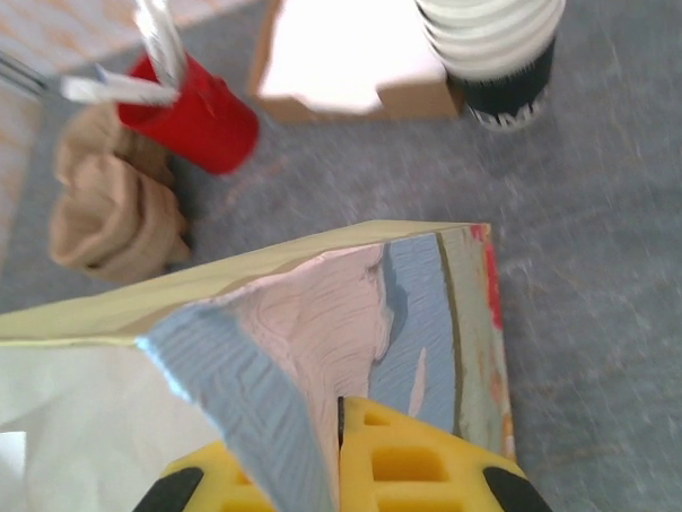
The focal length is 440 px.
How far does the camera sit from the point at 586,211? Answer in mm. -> approximately 333 millimeters
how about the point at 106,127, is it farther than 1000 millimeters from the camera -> no
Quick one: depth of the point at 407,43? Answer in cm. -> approximately 37.9 centimeters
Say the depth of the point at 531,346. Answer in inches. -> approximately 12.9 inches
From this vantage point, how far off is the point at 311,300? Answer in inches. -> approximately 3.3 inches
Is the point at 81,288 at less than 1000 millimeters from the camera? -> yes
